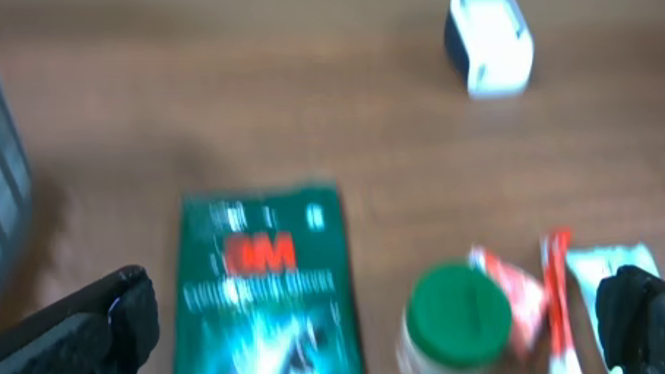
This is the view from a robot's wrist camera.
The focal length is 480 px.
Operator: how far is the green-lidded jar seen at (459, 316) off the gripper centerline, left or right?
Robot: Right 4.8 centimeters
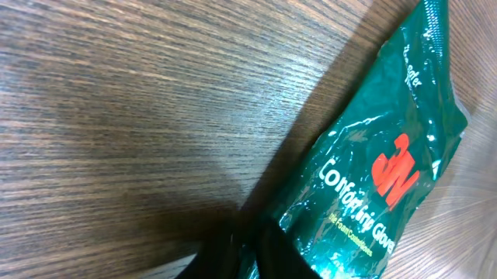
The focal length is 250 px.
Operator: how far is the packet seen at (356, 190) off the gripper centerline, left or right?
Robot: Right 5.1 centimeters
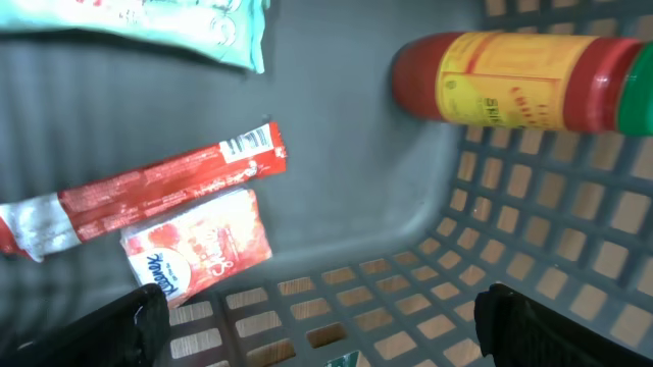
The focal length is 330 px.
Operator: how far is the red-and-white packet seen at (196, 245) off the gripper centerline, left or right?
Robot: Left 7.3 centimeters
